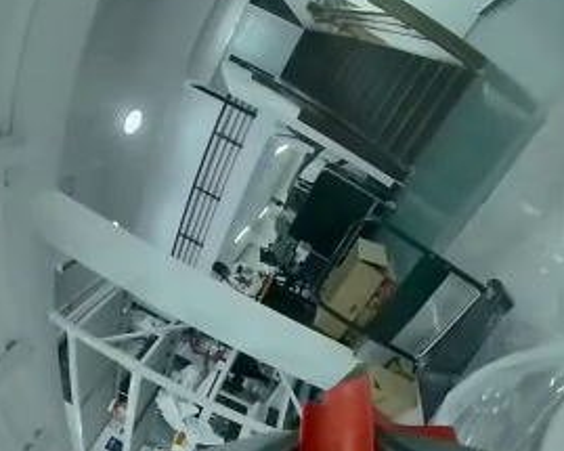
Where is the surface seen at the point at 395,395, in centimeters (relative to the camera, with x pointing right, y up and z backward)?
(58.4, -89.8, -145.6)

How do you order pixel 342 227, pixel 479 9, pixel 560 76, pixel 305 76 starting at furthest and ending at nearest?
pixel 305 76 → pixel 479 9 → pixel 342 227 → pixel 560 76

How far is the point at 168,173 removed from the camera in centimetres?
837.1

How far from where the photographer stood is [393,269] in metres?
2.03

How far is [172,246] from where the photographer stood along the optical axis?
8.99m

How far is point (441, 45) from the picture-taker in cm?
266.3

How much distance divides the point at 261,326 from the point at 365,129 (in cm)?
308.3

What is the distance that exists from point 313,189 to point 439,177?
1.21 meters

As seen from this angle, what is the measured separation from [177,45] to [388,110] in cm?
533.0

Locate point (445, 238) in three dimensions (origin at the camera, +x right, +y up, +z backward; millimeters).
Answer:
(888, -51, -1593)

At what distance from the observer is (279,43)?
757.7cm

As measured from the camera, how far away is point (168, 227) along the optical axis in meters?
8.85

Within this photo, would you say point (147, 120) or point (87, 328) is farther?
point (147, 120)

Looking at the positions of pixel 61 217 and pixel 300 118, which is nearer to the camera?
pixel 61 217

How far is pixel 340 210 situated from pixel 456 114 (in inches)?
56.56

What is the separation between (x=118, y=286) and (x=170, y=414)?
867 mm

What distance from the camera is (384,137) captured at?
3.69 m

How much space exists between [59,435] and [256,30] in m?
9.04

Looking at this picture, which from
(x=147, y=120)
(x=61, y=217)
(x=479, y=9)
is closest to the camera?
(x=61, y=217)

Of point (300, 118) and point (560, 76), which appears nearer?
point (560, 76)

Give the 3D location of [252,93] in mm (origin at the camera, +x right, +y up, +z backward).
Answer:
(-362, 1525, -3670)

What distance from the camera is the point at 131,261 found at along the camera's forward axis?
192.8cm

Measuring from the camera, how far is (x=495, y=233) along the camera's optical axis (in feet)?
4.62
